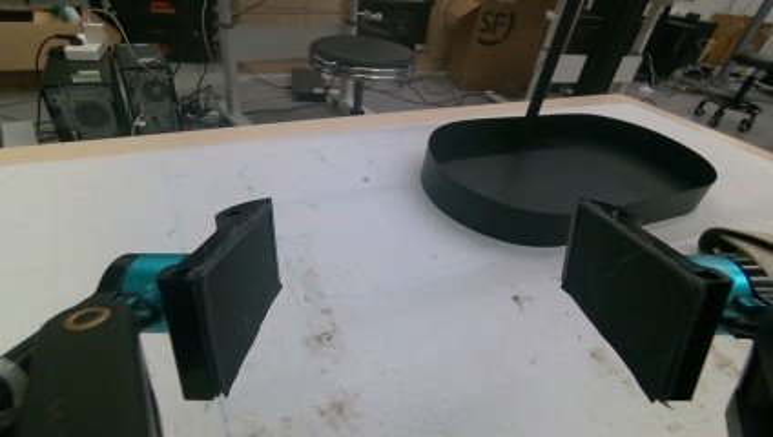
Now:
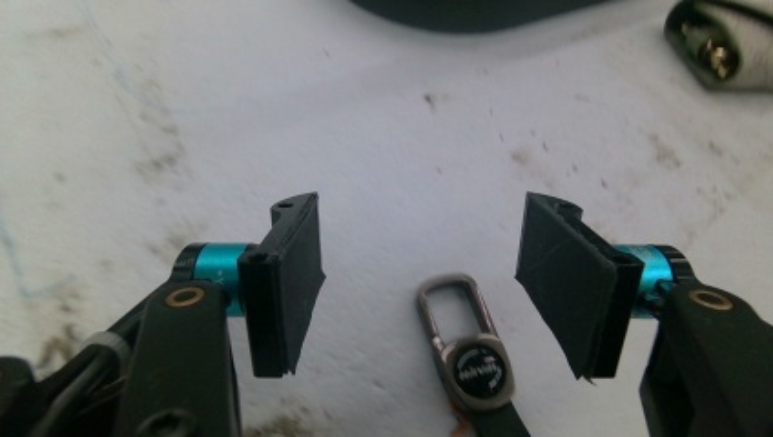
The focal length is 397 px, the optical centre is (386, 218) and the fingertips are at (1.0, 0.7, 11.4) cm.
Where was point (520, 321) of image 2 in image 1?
out of view
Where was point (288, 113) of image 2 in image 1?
[411, 303]
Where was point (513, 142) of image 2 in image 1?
[589, 342]
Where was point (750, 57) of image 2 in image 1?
out of view
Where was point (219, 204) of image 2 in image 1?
[367, 377]
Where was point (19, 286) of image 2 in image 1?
[227, 433]
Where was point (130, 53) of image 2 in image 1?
[295, 247]
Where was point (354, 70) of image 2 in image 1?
[456, 271]
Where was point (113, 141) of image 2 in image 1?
[287, 317]
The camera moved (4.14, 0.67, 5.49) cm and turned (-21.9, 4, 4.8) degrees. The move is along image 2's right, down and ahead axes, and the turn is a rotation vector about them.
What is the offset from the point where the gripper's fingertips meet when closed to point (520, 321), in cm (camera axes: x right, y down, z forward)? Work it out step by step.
Match in image 1: out of view, so can't triangulate
Depth by eye: about 13.5 cm
Right of the camera = (x - centre x) * depth / focal length = (520 - 386) * 13.5 / 397 = 4.6 cm
Down from the camera = (y - centre y) * depth / focal length = (321 - 218) * 13.5 / 397 = 3.5 cm
From the fingertips = (right, down, depth) - fingertips = (4.6, 3.5, 13.5) - (1.0, 0.7, 11.4) = (3.6, 2.8, 2.1) cm
Between the fingers? no
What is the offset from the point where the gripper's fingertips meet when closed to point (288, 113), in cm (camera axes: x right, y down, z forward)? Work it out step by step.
Match in image 1: (411, 303)
Lens distortion: small
Corrected for the turn = (411, 303) rotated by (21.9, -4, -4.8) degrees = (383, 148)
Shift in x = 383 - 288 = 95 px
Pixels from centre = 383 - 386 = -3 px
Depth = (focal length * move right - pixels from centre * move ahead) / shift = (397 * 4.14 - (-3) * 5.49) / 95 = (1643.58 - (-16.47)) / 95 = 1660.05 / 95 = 17.5 cm
Right of the camera = (x - centre x) * depth / focal length = (288 - 386) * 17.5 / 397 = -4.3 cm
Down from the camera = (y - centre y) * depth / focal length = (113 - 218) * 17.5 / 397 = -4.6 cm
From the fingertips = (right, down, depth) - fingertips = (-4.3, -4.6, 17.5) - (1.0, 0.7, 11.4) = (-5.3, -5.3, 6.1) cm
Between the fingers? no
